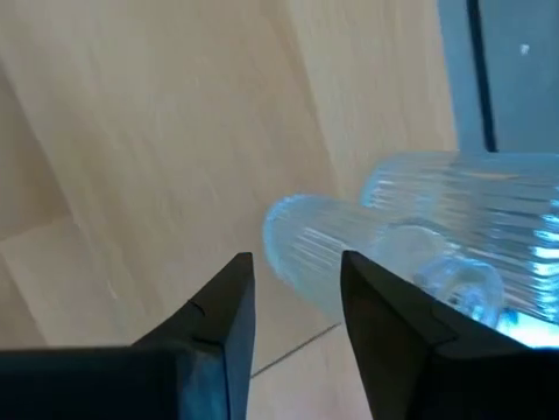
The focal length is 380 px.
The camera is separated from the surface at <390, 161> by 0.20m.
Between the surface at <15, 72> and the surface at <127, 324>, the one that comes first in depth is the surface at <15, 72>.
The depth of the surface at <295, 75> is 0.17m.
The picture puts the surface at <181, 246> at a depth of 0.15m.
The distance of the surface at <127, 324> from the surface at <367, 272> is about 0.10m.
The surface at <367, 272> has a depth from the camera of 0.09m.
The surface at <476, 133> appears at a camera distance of 1.50m.
